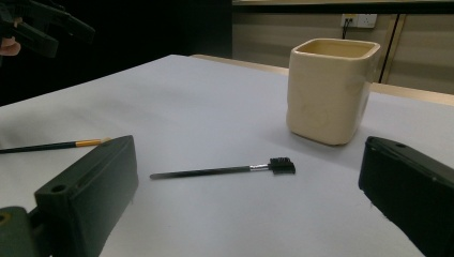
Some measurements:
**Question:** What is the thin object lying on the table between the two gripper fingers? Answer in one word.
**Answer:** Brush

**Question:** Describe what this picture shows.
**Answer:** A gripper's dark fingers frame a white tabletop holding a cream-coloured cup and slim dark-handled items, with part of another dark device at the upper left.

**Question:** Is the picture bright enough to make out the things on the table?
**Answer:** Yes, the tabletop is lit well enough to see the things on it clearly.

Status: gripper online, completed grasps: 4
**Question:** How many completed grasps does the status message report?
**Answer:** The status message reports 4 completed grasps.

**Question:** Is the width of the cup at column 331, row 90 above 5 centimetres? Yes or no?
**Answer:** Yes.

